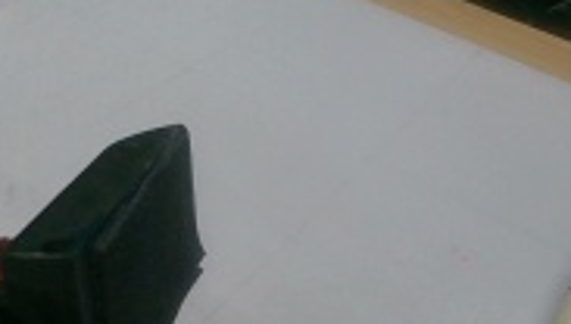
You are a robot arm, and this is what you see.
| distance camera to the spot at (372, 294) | 27.3 cm. |
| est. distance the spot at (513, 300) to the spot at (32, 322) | 24.1 cm. |
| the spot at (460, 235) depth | 30.2 cm. |
